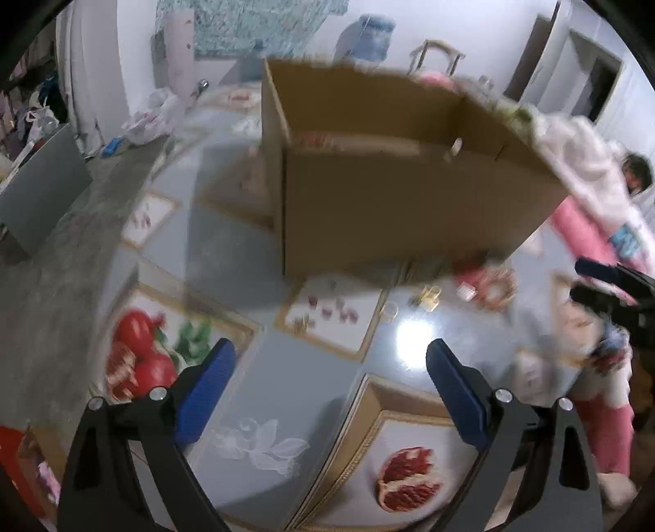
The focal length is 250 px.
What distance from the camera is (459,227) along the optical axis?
0.184 m

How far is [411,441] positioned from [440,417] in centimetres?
2.9

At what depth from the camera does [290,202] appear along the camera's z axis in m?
0.123

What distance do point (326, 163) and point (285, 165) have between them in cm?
1.8

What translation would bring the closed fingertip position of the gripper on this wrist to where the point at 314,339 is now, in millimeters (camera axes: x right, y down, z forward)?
(-9, 9, 39)

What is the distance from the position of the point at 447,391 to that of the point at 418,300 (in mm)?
120

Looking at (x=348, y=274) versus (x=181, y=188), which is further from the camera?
(x=181, y=188)

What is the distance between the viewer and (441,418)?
149 mm

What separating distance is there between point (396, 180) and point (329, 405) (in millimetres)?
140

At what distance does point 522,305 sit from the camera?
0.699 ft

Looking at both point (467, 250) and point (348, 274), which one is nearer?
point (348, 274)

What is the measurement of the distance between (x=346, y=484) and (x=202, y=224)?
23.6 cm

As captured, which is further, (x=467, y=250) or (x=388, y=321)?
(x=467, y=250)

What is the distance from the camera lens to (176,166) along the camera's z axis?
24.5 cm

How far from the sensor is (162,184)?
22.7 centimetres

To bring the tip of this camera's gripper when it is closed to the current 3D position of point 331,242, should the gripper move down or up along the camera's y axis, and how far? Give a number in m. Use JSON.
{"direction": "up", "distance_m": 0.057}

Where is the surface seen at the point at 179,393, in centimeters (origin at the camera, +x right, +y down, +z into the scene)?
(-5.0, 3.9, 6.7)

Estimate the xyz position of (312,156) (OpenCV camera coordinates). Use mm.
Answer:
(-7, -52, 100)

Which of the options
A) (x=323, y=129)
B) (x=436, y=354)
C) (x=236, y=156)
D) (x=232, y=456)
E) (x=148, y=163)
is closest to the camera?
(x=436, y=354)

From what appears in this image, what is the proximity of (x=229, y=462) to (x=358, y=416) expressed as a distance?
0.091m

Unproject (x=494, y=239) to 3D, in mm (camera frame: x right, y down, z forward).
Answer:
(178, -39, 226)

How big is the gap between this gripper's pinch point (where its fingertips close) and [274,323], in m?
0.056

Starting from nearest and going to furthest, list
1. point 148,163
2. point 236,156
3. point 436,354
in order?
1. point 436,354
2. point 236,156
3. point 148,163

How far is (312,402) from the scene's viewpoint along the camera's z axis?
0.147 meters

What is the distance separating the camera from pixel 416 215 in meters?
0.156

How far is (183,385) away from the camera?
7.1 centimetres

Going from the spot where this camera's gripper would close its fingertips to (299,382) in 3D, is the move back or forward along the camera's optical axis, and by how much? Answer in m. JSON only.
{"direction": "forward", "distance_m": 0.022}
